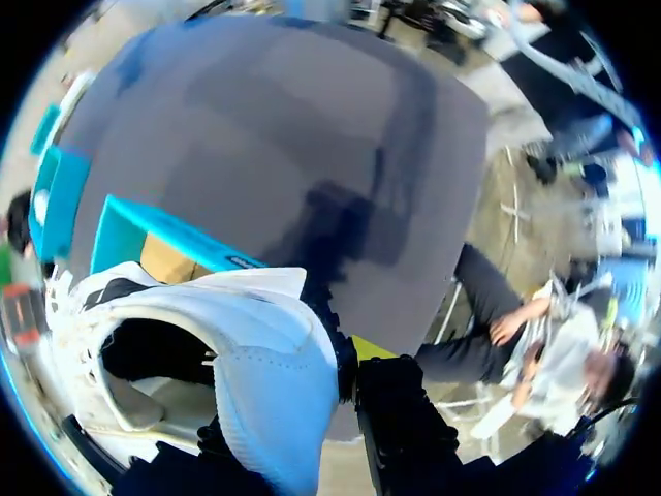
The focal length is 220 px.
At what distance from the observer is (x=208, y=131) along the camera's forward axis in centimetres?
34.1

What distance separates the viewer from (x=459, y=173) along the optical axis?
380 mm

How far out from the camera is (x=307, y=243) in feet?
1.182

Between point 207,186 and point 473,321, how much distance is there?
974mm

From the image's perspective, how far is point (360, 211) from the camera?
36.6 centimetres

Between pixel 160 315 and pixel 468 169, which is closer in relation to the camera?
pixel 160 315

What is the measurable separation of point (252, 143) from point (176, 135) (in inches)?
7.70

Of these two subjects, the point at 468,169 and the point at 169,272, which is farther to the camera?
the point at 468,169

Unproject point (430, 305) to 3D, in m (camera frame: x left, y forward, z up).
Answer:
(-0.195, 0.379, -0.100)

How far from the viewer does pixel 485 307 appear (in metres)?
0.649

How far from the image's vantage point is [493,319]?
0.633 m

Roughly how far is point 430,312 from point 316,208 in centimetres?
28.9

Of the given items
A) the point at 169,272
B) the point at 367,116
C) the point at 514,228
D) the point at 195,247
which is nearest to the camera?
the point at 195,247

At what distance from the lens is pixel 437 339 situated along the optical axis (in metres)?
1.158

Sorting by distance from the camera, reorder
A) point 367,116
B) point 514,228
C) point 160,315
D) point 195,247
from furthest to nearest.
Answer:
point 514,228
point 367,116
point 195,247
point 160,315

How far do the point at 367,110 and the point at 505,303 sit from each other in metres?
0.805

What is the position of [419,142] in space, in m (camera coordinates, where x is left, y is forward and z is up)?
(-0.184, 0.372, 0.224)

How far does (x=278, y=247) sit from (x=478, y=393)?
64.65 inches

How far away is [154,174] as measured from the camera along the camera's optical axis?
1.094 ft

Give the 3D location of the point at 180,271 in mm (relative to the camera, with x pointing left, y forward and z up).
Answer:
(276, 338, -34)

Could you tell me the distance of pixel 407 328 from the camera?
14.82 inches

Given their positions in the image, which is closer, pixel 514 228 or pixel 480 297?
pixel 480 297

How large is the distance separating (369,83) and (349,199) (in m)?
0.282
